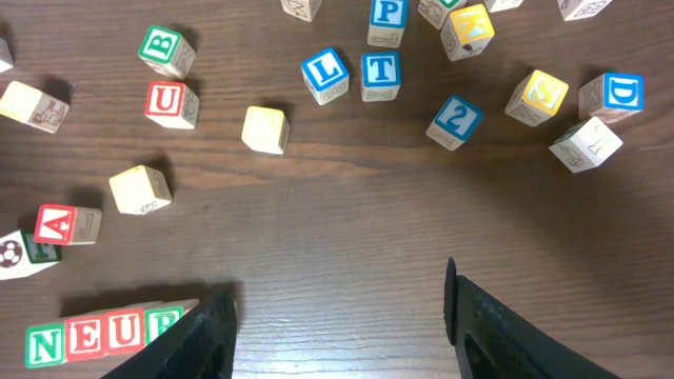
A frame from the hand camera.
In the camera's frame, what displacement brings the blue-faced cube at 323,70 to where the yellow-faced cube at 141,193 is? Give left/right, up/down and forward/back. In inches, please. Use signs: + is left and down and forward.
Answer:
(5.6, 4.0, -0.5)
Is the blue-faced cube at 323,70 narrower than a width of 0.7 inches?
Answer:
no
